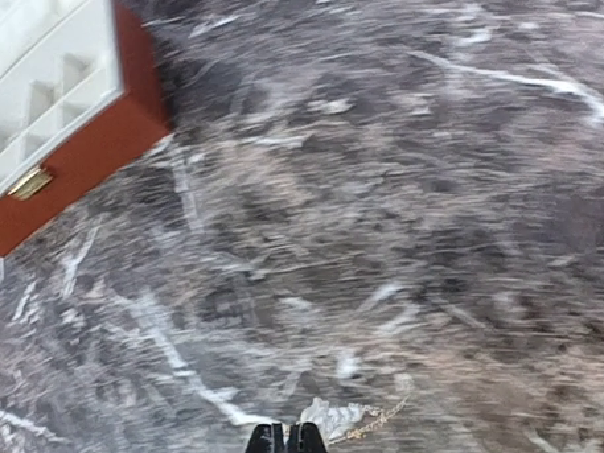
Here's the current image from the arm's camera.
Operator: quick check: the spot at pixel (262, 259) or the spot at pixel (447, 326) closer to cam?
A) the spot at pixel (447, 326) B) the spot at pixel (262, 259)
Robot: A)
Operator: Of the two, the spot at pixel (7, 97) and the spot at pixel (444, 213), which is closest to the camera?
A) the spot at pixel (7, 97) B) the spot at pixel (444, 213)
Robot: B)
Operator: Compute the depth of the spot at pixel (259, 447) in camera coordinates.
A) 0.03 m B) 0.08 m C) 0.05 m
Robot: B)
Operator: Report the depth value at the spot at pixel (128, 381).
A) 0.18 m B) 0.28 m
Robot: B)
